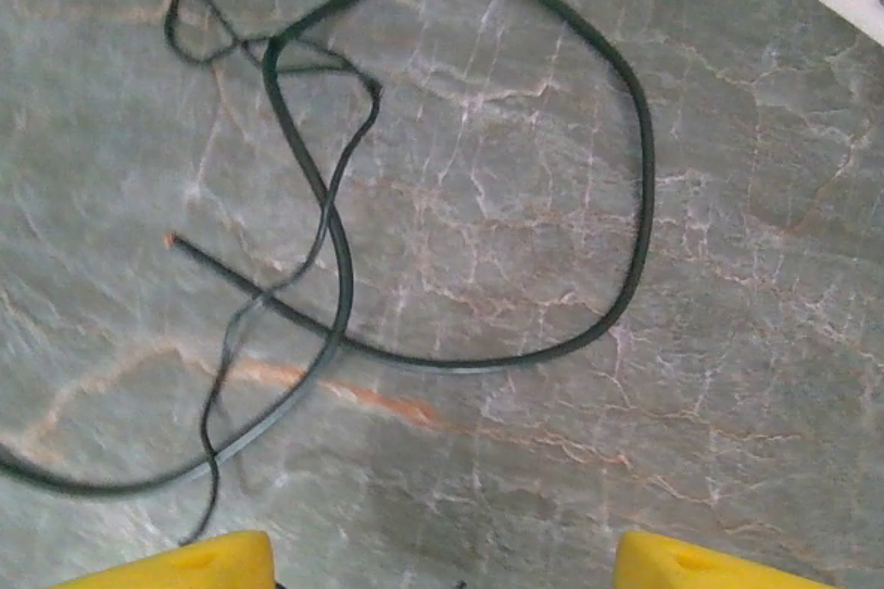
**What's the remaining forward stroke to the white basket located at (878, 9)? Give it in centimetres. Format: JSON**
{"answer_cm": 9.7}

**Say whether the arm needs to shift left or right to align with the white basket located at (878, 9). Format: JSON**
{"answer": "right"}

